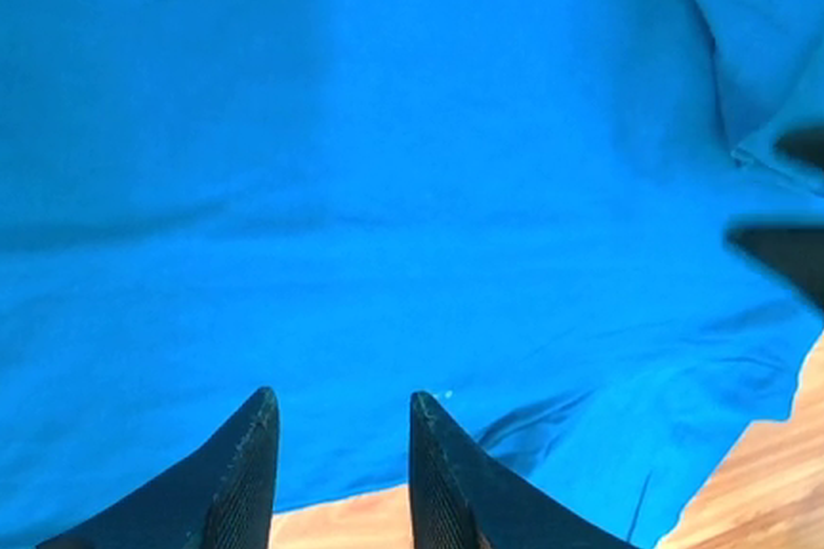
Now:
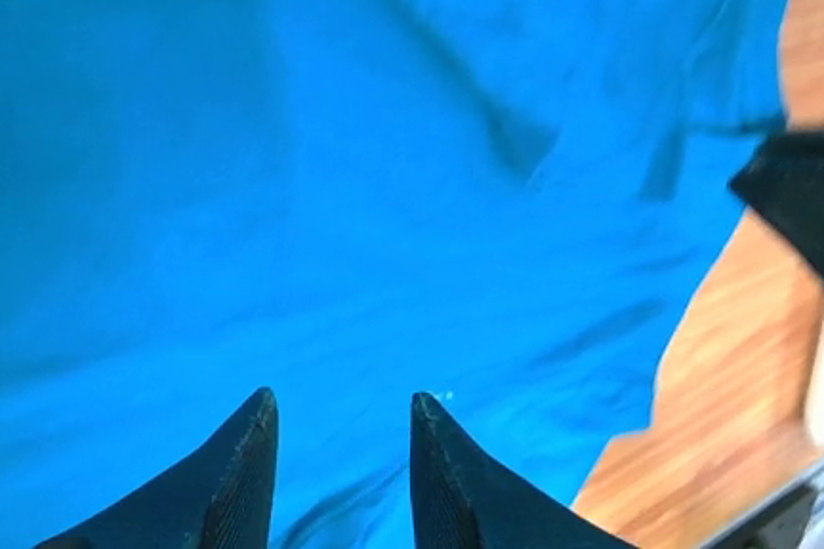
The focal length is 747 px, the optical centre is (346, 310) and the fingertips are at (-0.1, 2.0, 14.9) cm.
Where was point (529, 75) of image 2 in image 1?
[757, 59]
